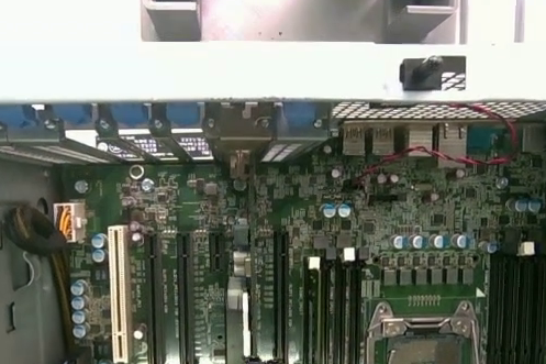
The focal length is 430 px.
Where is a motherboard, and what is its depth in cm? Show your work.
Location: (337, 262)
Edges: (71, 262), (531, 289)
Size in pixels = √((531 − 71)² + (289 − 262)²) = 461 px
Physical size ≈ 30.1 cm
Distance = focal length × physical size / size in pixels = 430 × 30.1 / 461 = 28.1 cm
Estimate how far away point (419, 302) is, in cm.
28.5
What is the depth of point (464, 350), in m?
0.287
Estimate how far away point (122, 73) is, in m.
0.122
